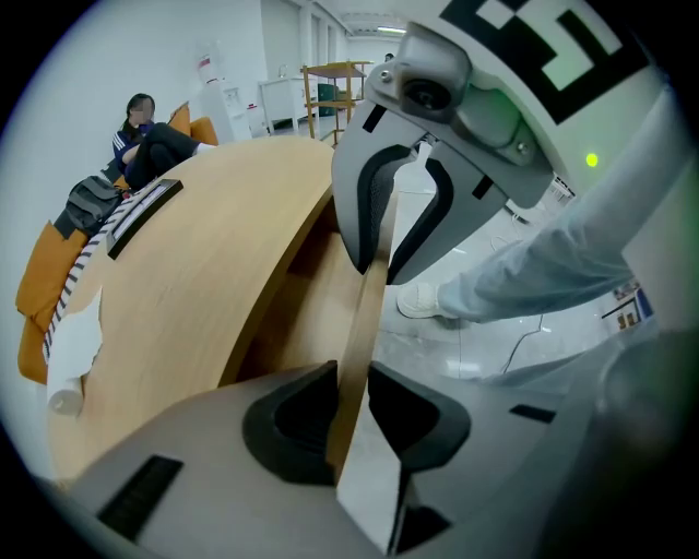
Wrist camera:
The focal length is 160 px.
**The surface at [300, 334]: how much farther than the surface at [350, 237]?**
0.046 meters

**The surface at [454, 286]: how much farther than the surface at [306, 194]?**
0.321 meters

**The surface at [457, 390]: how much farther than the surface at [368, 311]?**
0.309 meters

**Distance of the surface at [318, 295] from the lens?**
0.200 meters

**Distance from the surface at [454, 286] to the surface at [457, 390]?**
0.345 meters

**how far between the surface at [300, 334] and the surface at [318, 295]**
0.056 meters

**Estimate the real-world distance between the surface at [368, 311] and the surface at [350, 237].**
0.054 meters

